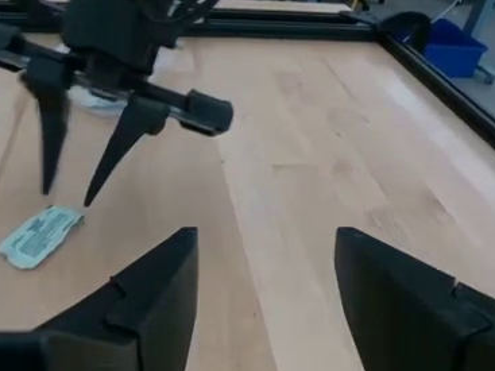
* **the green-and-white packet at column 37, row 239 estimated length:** 6 centimetres
